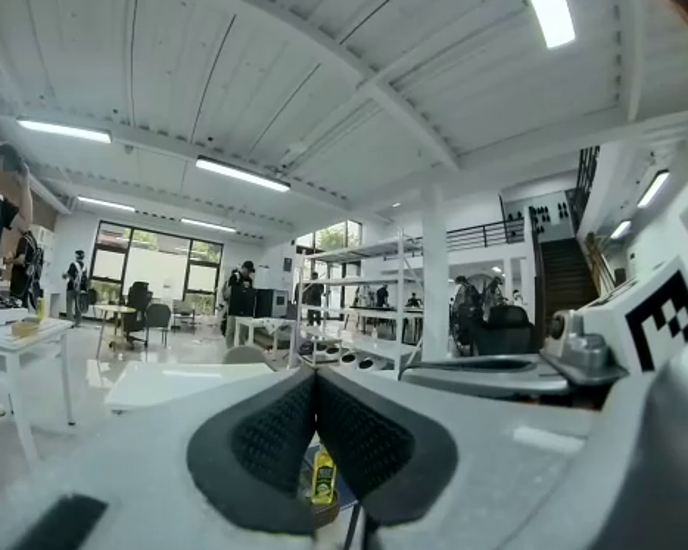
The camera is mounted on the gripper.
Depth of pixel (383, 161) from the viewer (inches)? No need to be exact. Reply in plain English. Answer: Relative to the camera, pixel (383, 161) sits at a depth of 107 in.
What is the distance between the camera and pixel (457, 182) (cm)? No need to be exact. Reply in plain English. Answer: Along the camera's viewing axis, pixel (457, 182) is 258 cm out.
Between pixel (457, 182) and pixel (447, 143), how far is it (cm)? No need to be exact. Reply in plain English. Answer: The direct distance between pixel (447, 143) and pixel (457, 182) works out to 52 cm.
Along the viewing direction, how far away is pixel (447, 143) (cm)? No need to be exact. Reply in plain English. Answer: In this image, the depth of pixel (447, 143) is roughly 227 cm.
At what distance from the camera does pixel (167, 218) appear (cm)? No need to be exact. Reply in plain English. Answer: In this image, the depth of pixel (167, 218) is roughly 385 cm.
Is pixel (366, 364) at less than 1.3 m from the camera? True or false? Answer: false
